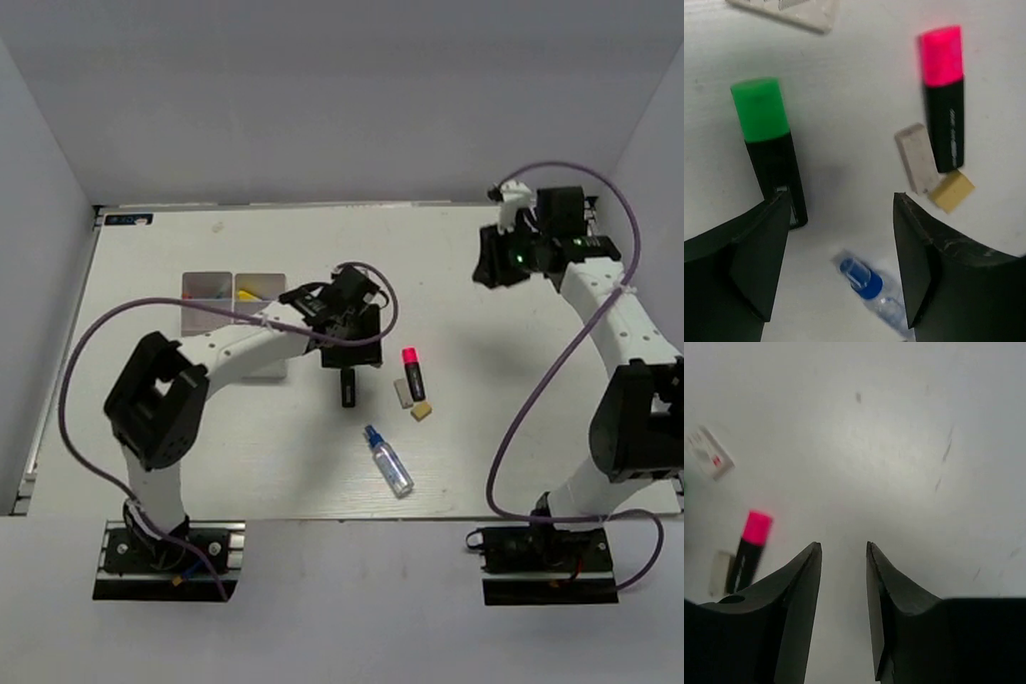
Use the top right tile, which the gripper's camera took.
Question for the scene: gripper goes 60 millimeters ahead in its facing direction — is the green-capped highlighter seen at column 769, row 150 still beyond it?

no

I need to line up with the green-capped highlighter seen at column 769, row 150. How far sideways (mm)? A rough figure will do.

44 millimeters left

